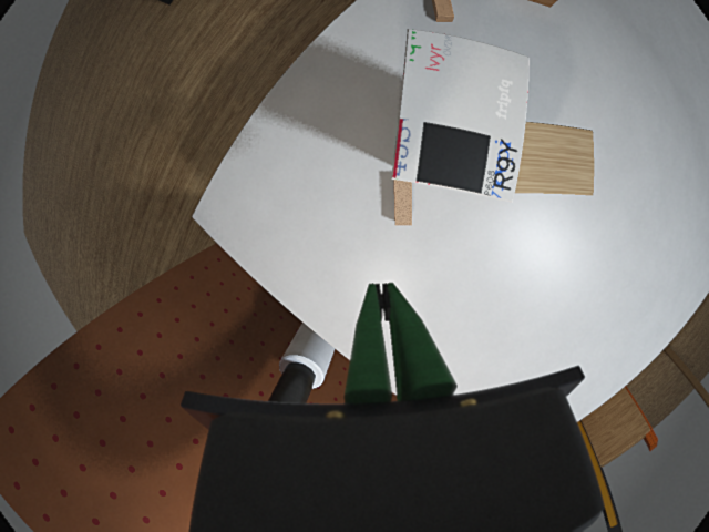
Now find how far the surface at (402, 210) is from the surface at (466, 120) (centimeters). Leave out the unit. 20.5
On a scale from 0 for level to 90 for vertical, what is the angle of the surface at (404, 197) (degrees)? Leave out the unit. 0
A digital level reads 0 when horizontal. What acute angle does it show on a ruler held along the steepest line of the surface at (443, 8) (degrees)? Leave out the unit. 0
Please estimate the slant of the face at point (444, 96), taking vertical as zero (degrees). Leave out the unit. 90
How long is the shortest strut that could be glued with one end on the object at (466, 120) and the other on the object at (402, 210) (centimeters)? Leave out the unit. 0.9
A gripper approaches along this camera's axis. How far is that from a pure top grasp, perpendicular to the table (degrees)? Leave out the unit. 25
